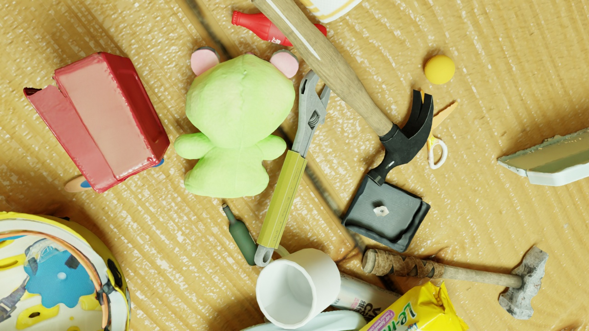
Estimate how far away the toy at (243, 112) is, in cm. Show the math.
Edge pixels: (240, 55), (239, 197)
True size across the view ≈ 18.0 cm
Size in pixels = √((240 − 239)² + (197 − 55)²) = 142 px
Focal length ≈ 420 px
Distance = focal length × true size ÷ size in pixels = 420 × 18.0 ÷ 142 = 53.2 cm
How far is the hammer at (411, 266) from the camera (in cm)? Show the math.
Edge pixels: (363, 257), (533, 309)
True size across the view ≈ 29.1 cm
Size in pixels = √((533 − 363)² + (309 − 257)²) = 178 px
Distance = focal length × true size ÷ size in pixels = 420 × 29.1 ÷ 178 = 68.7 cm
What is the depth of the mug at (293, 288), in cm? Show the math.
Edge pixels: (262, 313), (332, 260)
True size across the view ≈ 12.5 cm
Size in pixels = √((332 − 262)² + (313 − 260)²) = 88 px
Distance = focal length × true size ÷ size in pixels = 420 × 12.5 ÷ 88 = 59.7 cm
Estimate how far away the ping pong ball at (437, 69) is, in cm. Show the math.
Edge pixels: (424, 69), (455, 69)
True size across the view ≈ 4.3 cm
Size in pixels = 455 − 424 = 31 px
Distance = focal length × true size ÷ size in pixels = 420 × 4.3 ÷ 31 = 58.3 cm
